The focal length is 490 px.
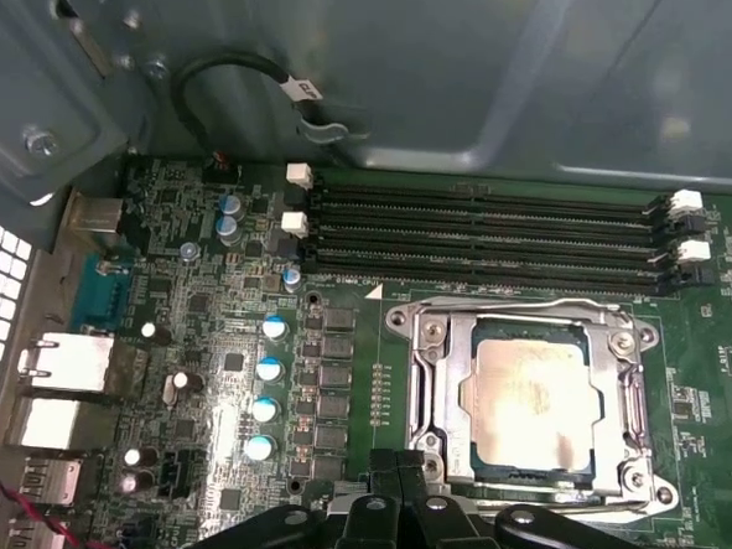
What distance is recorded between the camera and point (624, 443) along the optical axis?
168 millimetres

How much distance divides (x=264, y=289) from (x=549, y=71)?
12.1cm

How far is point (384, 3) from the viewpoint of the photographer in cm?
13.4

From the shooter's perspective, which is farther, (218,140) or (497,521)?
(218,140)

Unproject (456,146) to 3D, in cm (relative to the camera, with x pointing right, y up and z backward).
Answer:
(3.6, 5.0, -19.4)

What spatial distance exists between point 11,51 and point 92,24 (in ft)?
0.08

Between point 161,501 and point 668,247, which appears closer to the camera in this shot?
point 161,501

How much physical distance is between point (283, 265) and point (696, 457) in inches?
6.47

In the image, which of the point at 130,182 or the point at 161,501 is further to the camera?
the point at 130,182

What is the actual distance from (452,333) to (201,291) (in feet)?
0.31

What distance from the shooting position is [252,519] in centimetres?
10.2

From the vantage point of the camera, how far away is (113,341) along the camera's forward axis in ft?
0.49

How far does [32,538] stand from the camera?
144 mm

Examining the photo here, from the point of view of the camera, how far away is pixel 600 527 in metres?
0.16

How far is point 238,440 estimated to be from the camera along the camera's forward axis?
6.65 inches

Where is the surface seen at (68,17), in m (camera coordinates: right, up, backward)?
(-0.071, 0.062, -0.117)

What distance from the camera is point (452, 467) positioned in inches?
6.39
